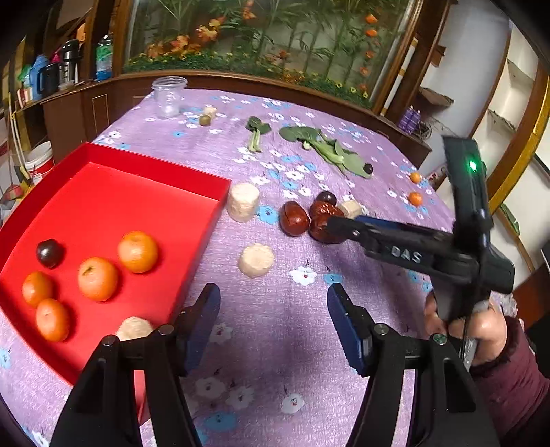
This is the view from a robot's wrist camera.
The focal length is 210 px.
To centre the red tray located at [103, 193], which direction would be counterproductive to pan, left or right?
right
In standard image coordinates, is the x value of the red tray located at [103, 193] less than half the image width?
yes
